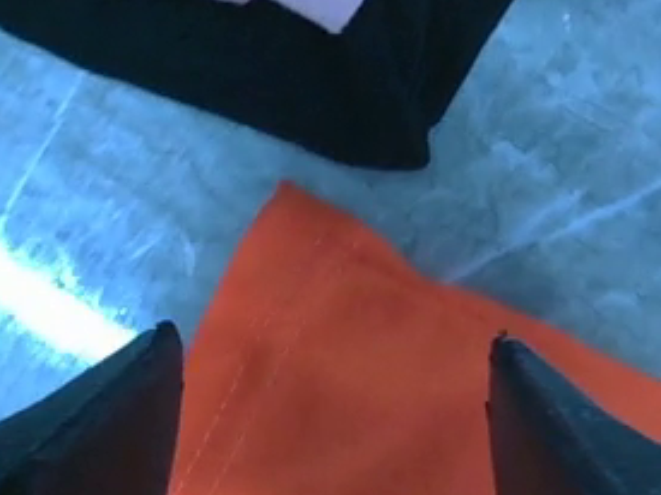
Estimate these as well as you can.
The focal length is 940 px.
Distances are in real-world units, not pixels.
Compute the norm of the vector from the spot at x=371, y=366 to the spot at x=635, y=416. 55 mm.
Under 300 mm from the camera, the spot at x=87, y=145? Yes.
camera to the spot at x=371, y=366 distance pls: 185 mm.
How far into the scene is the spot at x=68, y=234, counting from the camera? 178 mm.
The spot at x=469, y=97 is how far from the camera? 176 mm.
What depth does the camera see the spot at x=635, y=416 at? 188 mm.
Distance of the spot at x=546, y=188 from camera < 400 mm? Yes.
